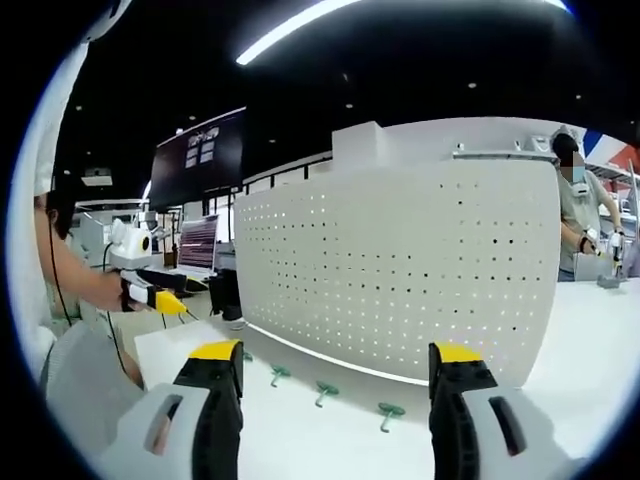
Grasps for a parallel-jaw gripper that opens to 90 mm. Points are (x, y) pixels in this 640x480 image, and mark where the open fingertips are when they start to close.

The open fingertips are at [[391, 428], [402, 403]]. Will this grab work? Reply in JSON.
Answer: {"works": true}

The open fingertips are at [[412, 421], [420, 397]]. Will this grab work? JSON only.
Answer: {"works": false, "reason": "misses"}

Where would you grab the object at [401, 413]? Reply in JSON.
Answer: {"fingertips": [[379, 422], [401, 403]]}

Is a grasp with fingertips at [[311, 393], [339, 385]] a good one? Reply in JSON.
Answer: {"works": true}

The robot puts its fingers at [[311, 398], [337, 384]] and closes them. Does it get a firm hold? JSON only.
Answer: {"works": true}

